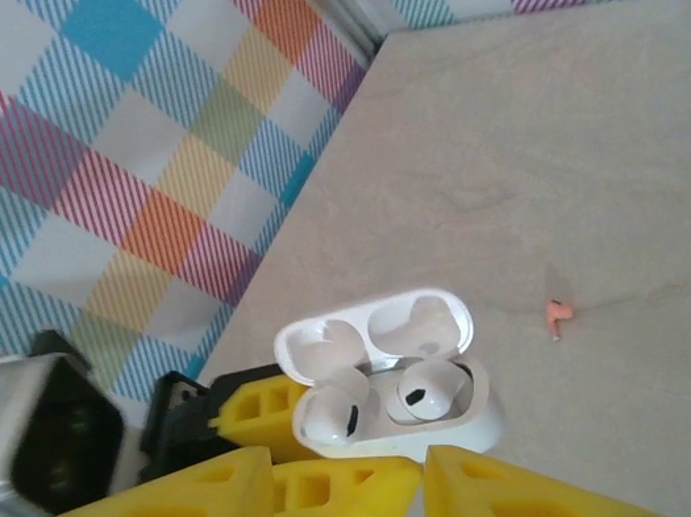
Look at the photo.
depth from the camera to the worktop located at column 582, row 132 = 495 mm
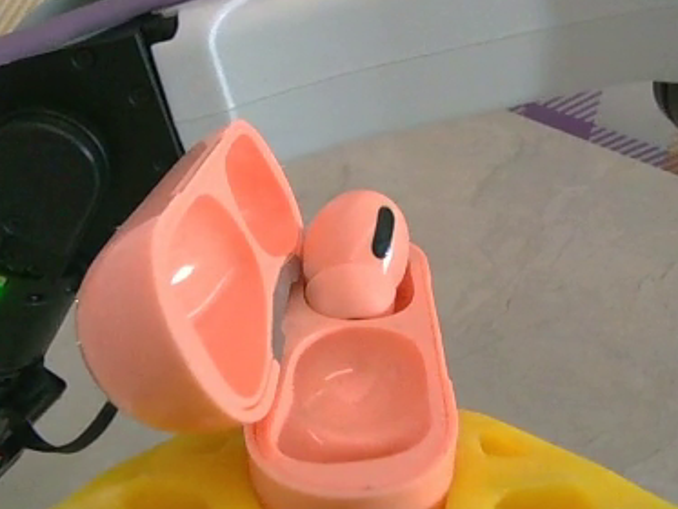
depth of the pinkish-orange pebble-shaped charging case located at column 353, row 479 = 64 mm
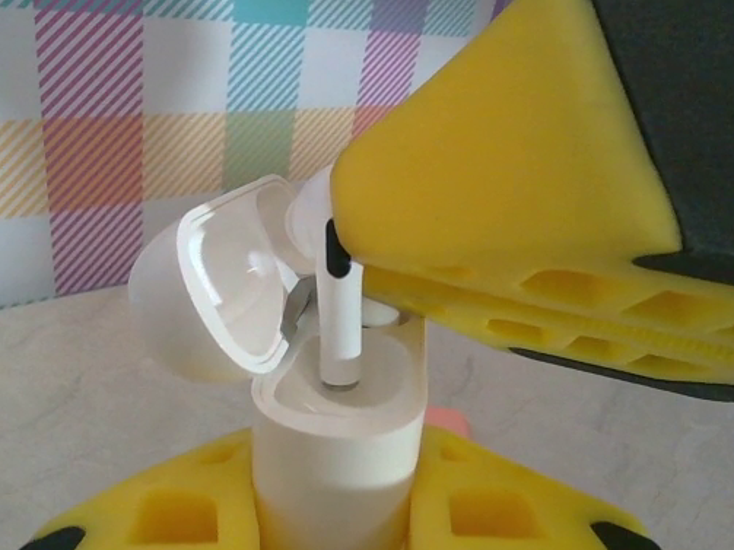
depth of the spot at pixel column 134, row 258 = 578 mm
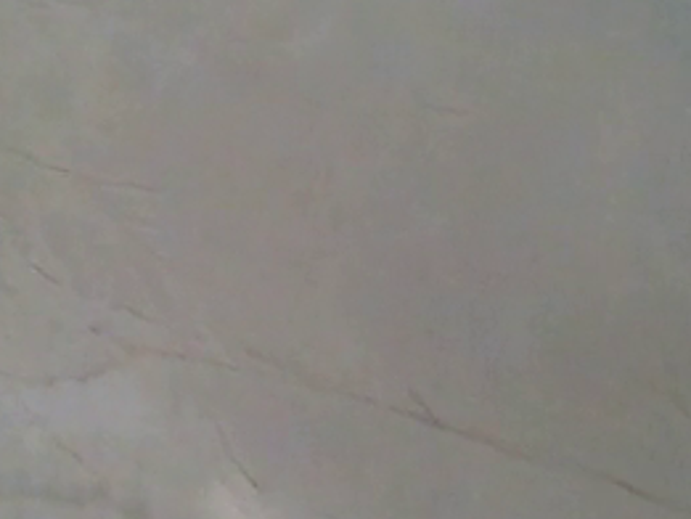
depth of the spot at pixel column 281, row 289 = 200 mm
